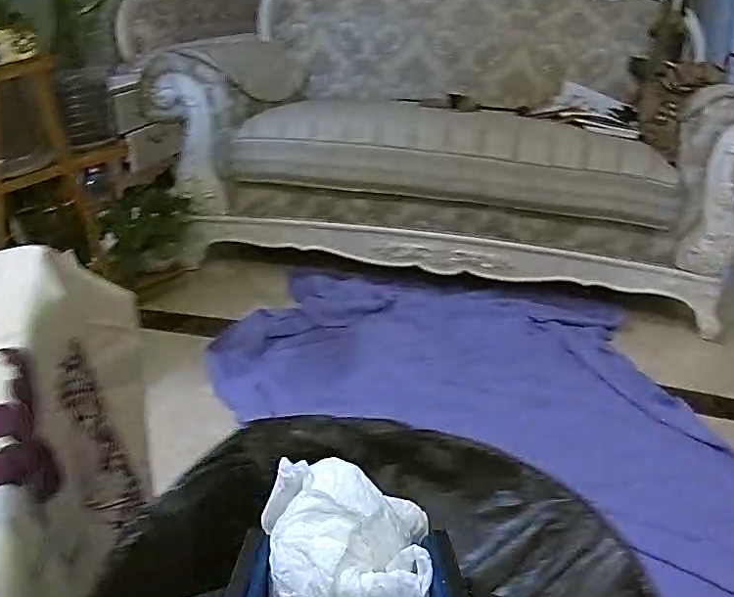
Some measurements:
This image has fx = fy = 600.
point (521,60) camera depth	1.95m
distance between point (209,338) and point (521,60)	1.40m
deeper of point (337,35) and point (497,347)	point (337,35)
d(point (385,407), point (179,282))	0.87m
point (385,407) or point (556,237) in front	point (385,407)
